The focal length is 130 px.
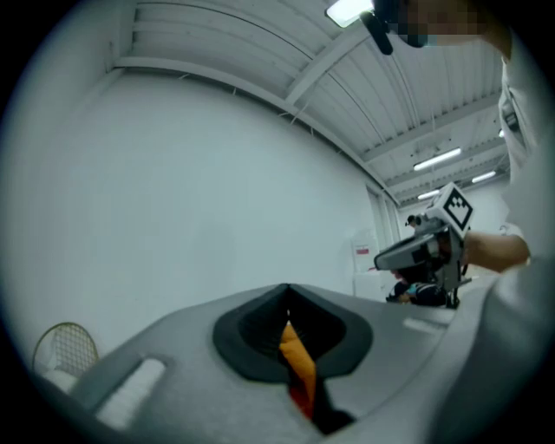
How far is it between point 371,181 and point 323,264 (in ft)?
10.951

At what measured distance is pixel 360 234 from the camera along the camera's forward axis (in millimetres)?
1607

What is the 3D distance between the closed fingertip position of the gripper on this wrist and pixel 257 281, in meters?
0.892

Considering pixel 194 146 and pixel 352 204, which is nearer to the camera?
pixel 194 146

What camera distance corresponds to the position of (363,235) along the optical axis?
157.8 cm

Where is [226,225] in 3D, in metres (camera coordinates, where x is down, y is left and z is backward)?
(0.035, 0.364, -0.860)

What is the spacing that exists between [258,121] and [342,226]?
66.62 inches

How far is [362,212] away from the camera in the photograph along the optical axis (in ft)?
7.262

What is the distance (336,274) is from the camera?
1.380 meters

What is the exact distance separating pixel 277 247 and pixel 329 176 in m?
1.427

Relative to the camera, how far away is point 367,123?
176.0 centimetres

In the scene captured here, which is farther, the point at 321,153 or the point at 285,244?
the point at 321,153

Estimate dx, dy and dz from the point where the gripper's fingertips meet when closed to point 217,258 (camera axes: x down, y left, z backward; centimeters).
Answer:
(19.1, 40.9, -66.4)

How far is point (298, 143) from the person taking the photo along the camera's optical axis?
1.634 metres

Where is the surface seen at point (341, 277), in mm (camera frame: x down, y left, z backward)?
(673, -732, -1410)

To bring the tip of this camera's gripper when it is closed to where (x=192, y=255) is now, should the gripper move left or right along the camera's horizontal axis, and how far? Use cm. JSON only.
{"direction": "left", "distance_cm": 53.3}

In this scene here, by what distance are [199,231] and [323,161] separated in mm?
1888

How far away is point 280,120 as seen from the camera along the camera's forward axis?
5.109 ft

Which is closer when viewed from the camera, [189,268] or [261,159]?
[189,268]

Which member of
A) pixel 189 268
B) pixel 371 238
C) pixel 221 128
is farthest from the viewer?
pixel 371 238

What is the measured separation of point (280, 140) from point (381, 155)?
7.724 ft

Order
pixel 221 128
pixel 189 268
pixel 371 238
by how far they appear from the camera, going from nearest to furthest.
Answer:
pixel 189 268, pixel 221 128, pixel 371 238

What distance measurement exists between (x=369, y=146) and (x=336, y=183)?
1570 millimetres

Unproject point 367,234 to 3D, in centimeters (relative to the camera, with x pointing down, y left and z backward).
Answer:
(18.3, -116.4, -155.2)

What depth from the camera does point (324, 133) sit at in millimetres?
1884

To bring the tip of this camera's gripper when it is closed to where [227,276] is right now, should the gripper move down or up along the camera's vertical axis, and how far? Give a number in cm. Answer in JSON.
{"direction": "down", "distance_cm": 31.0}

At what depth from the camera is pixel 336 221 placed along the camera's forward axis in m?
1.631
